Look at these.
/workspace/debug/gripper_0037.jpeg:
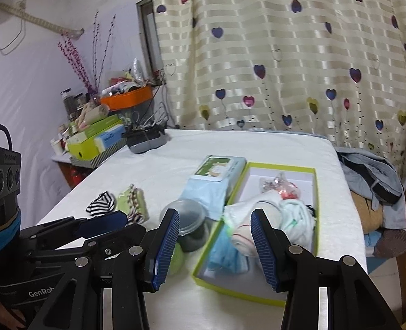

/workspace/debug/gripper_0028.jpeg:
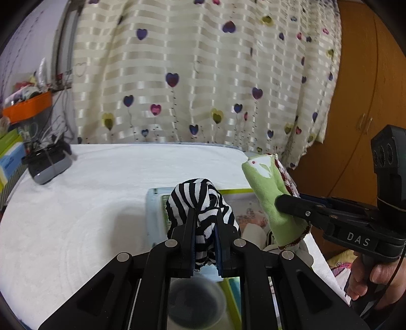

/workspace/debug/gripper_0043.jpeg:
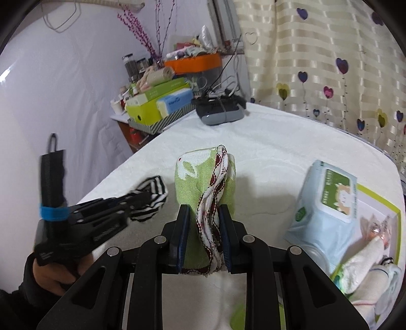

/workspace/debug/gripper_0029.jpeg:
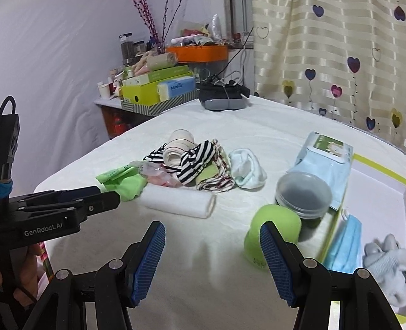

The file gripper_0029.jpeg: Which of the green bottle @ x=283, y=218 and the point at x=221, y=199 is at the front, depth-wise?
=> the green bottle @ x=283, y=218
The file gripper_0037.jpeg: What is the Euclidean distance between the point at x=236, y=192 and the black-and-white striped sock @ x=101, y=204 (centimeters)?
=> 31.1 cm
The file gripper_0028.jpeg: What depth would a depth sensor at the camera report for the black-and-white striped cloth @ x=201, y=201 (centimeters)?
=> 12.5 cm
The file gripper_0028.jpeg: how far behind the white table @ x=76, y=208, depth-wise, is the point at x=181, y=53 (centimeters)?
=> 22.7 cm
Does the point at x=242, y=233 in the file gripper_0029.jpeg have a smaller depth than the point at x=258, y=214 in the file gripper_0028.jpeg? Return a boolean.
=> true
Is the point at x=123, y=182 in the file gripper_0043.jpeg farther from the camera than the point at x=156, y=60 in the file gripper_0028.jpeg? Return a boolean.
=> false
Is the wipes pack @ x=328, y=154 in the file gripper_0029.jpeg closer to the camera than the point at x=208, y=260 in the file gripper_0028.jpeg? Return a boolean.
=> false
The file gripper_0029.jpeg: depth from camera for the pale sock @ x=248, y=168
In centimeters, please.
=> 27.1 cm
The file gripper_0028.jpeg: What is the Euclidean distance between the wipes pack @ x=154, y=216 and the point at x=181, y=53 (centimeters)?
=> 56.9 cm
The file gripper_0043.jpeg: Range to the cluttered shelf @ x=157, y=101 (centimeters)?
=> 53.4 cm
